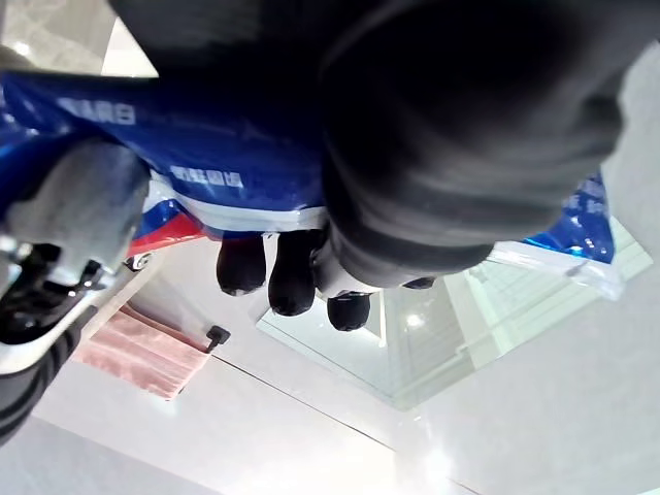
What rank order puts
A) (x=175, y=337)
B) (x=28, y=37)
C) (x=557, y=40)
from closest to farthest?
(x=557, y=40), (x=28, y=37), (x=175, y=337)

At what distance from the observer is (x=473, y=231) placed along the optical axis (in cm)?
7.0

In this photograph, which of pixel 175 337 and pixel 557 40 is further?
pixel 175 337

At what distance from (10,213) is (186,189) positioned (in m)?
0.039

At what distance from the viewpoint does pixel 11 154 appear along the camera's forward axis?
0.077 metres

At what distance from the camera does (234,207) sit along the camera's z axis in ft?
0.310

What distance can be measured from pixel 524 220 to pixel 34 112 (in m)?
0.119

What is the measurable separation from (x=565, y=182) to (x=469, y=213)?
20 mm

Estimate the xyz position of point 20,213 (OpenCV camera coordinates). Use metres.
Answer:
(-0.075, -0.011, 0.072)

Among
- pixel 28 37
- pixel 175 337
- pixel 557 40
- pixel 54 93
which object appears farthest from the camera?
pixel 175 337

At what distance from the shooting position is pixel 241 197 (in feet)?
0.297

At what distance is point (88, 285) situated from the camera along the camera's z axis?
0.271 feet

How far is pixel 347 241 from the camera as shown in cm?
8.0

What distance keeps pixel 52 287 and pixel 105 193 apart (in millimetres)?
27

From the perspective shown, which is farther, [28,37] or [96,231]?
[28,37]

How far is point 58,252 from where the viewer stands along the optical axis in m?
0.078

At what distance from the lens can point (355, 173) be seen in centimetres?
6.3

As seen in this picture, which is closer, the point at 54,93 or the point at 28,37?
the point at 54,93

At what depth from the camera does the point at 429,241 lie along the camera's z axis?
0.070 m

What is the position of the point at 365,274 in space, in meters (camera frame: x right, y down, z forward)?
(0.008, 0.005, 0.091)

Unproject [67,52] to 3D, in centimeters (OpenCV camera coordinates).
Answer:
(-16.6, -12.6, 18.6)

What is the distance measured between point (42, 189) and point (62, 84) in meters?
0.026

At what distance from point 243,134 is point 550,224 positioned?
0.255ft
